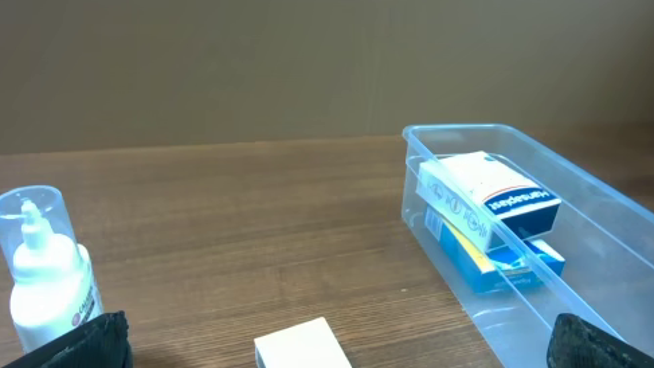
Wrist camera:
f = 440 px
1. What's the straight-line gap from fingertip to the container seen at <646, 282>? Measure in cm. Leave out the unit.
32.6
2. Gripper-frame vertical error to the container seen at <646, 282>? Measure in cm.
13.8 down
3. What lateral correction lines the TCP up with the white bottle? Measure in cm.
13.8 left
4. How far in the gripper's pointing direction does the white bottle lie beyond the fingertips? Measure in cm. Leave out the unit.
9.0
